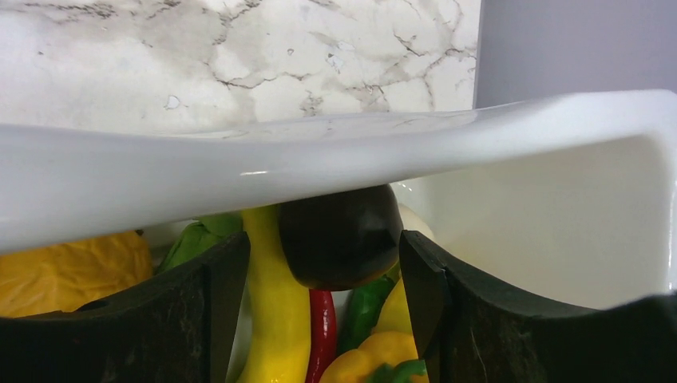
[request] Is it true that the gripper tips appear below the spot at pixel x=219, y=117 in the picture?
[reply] Yes.
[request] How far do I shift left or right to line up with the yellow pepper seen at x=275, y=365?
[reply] Left: 27 millimetres.
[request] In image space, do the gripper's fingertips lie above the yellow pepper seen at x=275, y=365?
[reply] Yes.
